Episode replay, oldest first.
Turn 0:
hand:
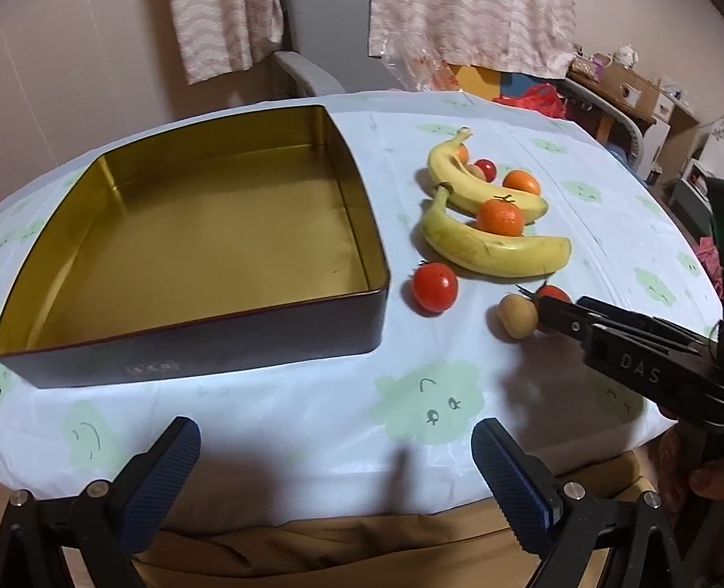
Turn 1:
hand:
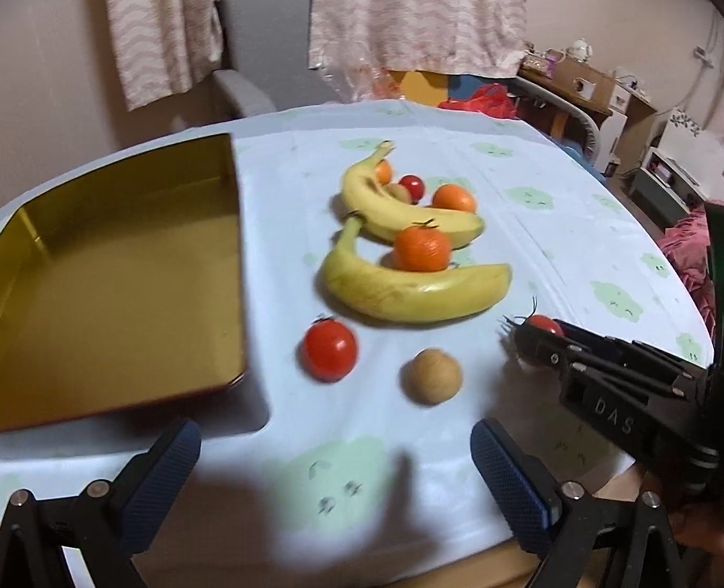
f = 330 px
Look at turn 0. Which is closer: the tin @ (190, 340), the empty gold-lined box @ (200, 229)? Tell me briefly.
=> Should be the tin.
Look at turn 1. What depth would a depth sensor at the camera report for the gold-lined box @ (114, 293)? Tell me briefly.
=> 0.198 m or so.
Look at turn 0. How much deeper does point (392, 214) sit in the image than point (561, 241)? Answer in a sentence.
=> It's 0.051 m farther away.
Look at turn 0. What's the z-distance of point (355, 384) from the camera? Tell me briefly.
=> Estimated at 0.173 m.
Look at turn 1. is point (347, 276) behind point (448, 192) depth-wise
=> No.
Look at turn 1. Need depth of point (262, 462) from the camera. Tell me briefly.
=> 0.139 m, roughly.
